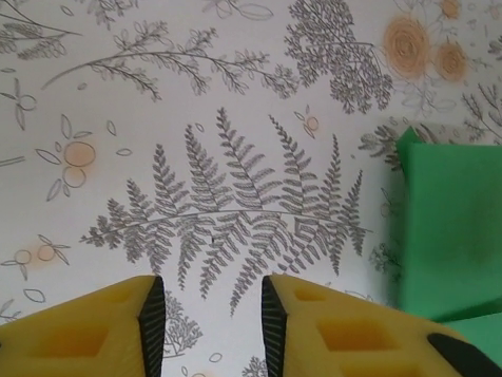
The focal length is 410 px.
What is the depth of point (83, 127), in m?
0.181
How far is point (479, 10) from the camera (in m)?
0.293
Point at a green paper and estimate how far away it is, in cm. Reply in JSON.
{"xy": [454, 252], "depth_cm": 23.9}
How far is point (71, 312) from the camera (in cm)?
7.3
